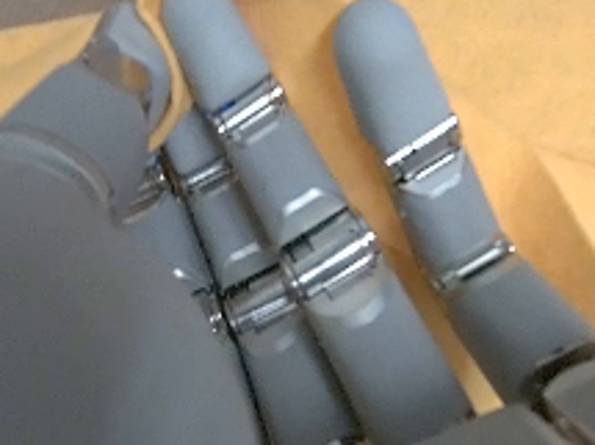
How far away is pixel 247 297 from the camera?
0.108 meters

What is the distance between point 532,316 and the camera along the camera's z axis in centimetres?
10.3

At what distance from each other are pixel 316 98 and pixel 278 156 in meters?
0.027

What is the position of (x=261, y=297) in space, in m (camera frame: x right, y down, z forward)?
(-0.007, 0.012, 0.107)

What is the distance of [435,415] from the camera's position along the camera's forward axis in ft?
0.310

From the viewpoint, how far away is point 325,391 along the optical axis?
0.338 feet

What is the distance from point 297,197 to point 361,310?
2.0 centimetres

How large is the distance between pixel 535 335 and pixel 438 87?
0.044m

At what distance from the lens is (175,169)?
0.117 meters

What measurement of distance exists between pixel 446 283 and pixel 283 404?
35mm

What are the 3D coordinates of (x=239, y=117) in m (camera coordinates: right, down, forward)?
(-0.011, -0.016, 0.110)

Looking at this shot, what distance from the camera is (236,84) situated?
0.365 ft

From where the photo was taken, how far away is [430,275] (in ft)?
0.388

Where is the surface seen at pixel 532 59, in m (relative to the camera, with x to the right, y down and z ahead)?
(0.054, -0.034, 0.161)

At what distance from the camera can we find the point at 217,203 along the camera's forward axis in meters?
0.114

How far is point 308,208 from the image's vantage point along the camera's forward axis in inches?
4.08
